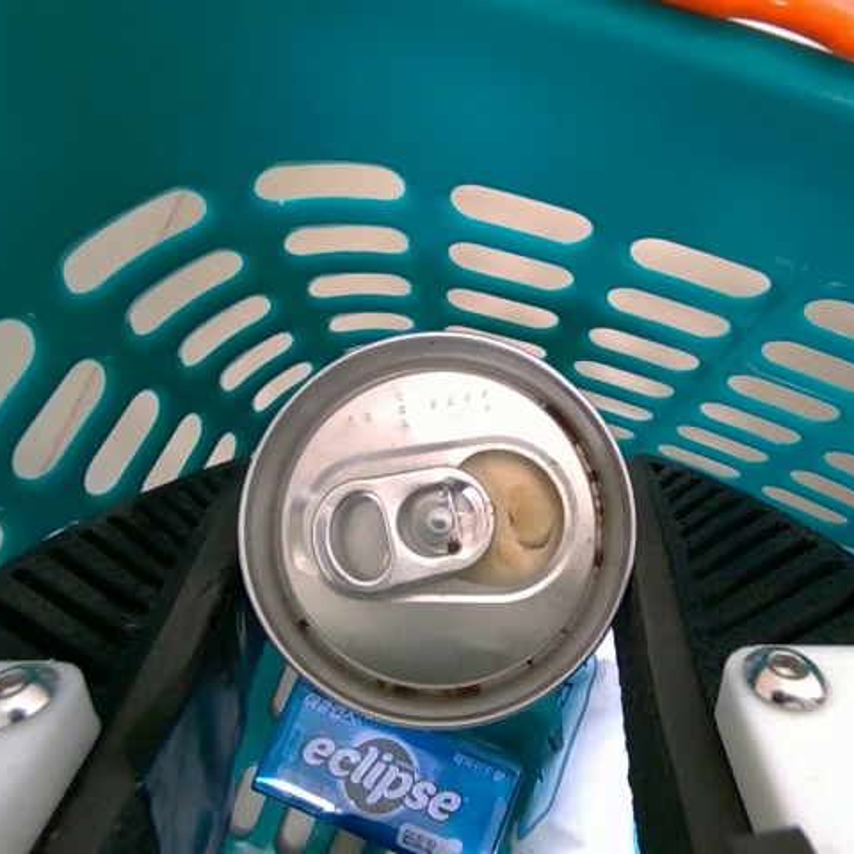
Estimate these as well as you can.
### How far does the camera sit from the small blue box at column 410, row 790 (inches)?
8.2 in.

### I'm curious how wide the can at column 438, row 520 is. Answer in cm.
5.7 cm.

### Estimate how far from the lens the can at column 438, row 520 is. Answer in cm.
10.2 cm.

